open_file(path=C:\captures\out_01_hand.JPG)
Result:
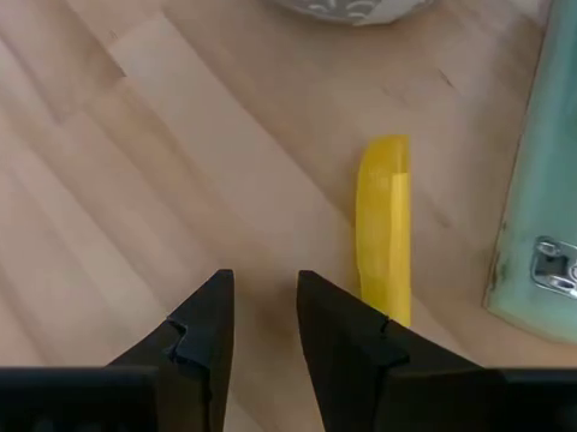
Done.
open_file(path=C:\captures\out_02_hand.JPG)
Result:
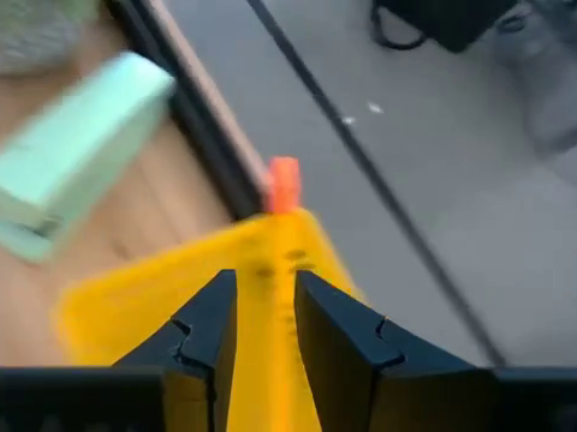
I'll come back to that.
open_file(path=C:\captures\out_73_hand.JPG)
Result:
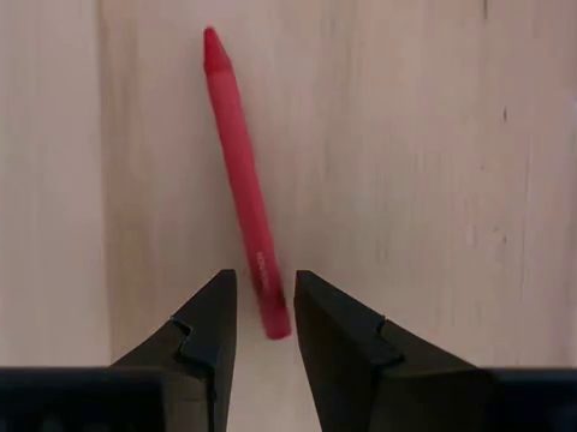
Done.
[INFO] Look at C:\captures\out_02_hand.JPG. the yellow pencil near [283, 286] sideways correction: 1.2 cm right.
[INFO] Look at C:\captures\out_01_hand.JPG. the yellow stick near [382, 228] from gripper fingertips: 3.3 cm.
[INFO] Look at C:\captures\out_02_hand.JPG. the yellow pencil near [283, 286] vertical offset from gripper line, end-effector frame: 3.8 cm down.
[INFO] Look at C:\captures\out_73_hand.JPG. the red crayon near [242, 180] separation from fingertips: 3.0 cm.
